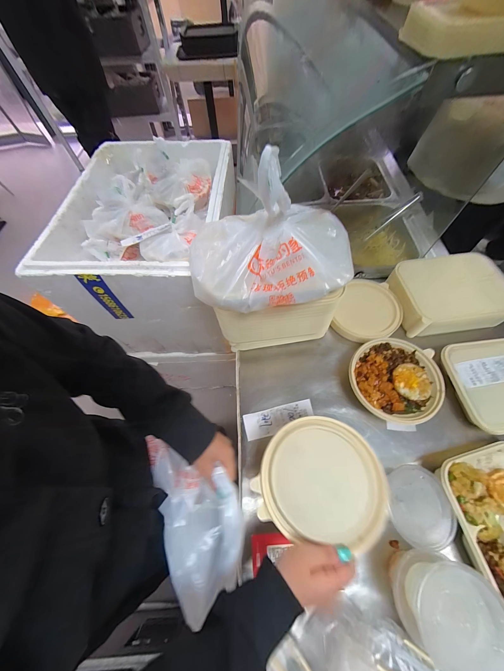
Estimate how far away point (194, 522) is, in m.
0.342
